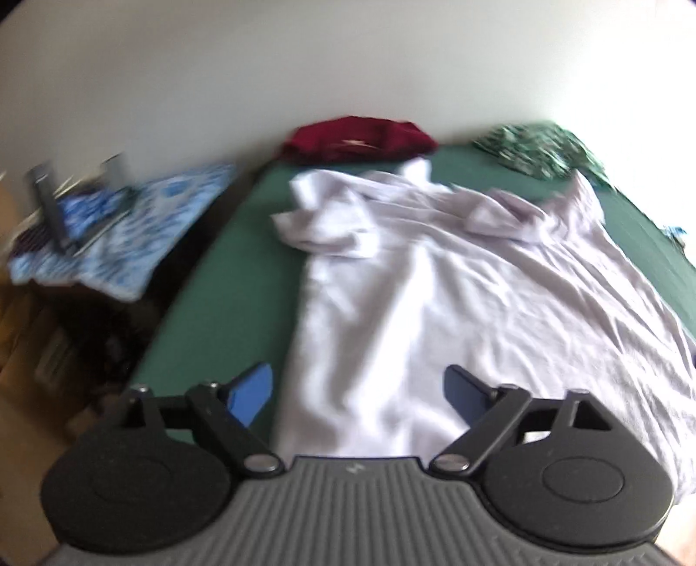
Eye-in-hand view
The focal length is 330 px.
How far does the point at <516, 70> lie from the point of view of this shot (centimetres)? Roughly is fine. 57
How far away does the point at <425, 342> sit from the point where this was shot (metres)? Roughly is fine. 0.20
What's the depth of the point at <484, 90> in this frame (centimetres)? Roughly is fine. 59
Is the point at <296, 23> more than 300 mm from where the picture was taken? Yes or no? yes
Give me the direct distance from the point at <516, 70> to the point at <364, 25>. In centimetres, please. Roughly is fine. 36
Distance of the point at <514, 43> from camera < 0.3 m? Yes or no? no
